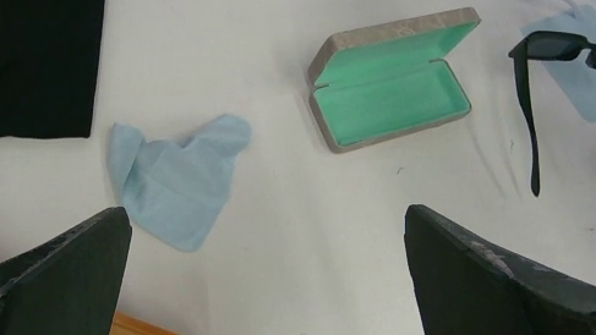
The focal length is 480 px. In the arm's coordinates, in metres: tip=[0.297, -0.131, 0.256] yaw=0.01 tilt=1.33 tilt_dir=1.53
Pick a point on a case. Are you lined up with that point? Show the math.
Case: pixel (384, 84)
Where the gripper would land if lowered vertically: (198, 312)
Gap right in the picture ≈ 0.171 m
Gap up in the picture ≈ 0.221 m
Picture right, in the arm's axes = (cos(yaw), sin(yaw)) = (cos(0.01), sin(0.01)) = (1.000, 0.010)
Picture up, in the arm's axes = (-sin(yaw), cos(yaw)) = (-0.010, 1.000)
Move = gap right · picture right + gap up · picture up = 0.171 · (1.000, 0.010) + 0.221 · (-0.010, 1.000) = (0.169, 0.223) m
New position = tip + move = (0.297, -0.131) + (0.169, 0.223) = (0.466, 0.092) m
Distance to move = √(0.169² + 0.223²) = 0.280 m
Lined up (within 0.02 m)? 0.280 ≥ 0.02, so no
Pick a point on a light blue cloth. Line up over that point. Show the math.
Light blue cloth: pixel (173, 186)
Where the gripper would land if lowered vertically: (198, 312)
Gap right in the picture ≈ -0.027 m
Gap up in the picture ≈ 0.096 m
Picture right, in the arm's axes = (cos(yaw), sin(yaw)) = (cos(0.01), sin(0.01)) = (1.000, 0.010)
Picture up, in the arm's axes = (-sin(yaw), cos(yaw)) = (-0.010, 1.000)
Move = gap right · picture right + gap up · picture up = -0.027 · (1.000, 0.010) + 0.096 · (-0.010, 1.000) = (-0.028, 0.096) m
New position = tip + move = (0.297, -0.131) + (-0.028, 0.096) = (0.269, -0.035) m
Distance to move = √((-0.028)² + 0.096²) = 0.100 m
Already lined up (within 0.02 m)? 0.100 ≥ 0.02, so no
